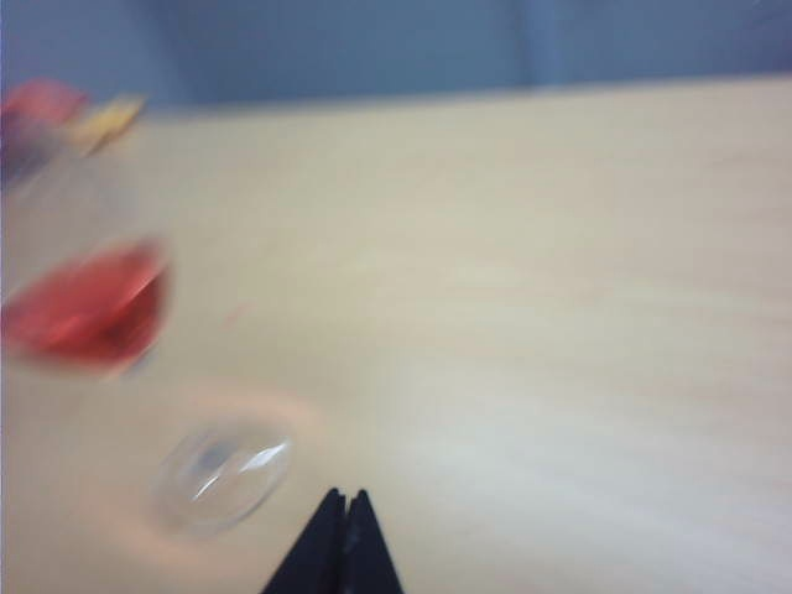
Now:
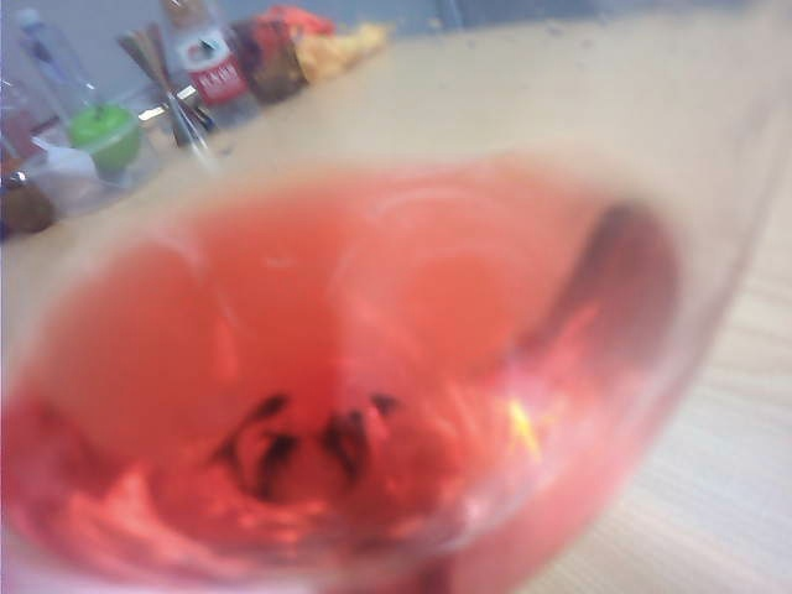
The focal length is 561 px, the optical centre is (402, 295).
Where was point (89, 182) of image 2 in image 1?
out of view
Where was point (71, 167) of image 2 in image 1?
out of view
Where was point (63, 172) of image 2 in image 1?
out of view
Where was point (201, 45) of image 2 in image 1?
out of view
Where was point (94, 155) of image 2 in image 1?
out of view
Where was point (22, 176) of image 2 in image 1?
out of view
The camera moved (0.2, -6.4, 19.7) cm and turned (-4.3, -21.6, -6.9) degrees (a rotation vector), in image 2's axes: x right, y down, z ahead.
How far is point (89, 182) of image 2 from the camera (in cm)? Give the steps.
Same point in image 1: out of view, so can't triangulate
Depth ≈ 70.7 cm
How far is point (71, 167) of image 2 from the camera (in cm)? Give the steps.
Same point in image 1: out of view, so can't triangulate
Depth ≈ 69.7 cm
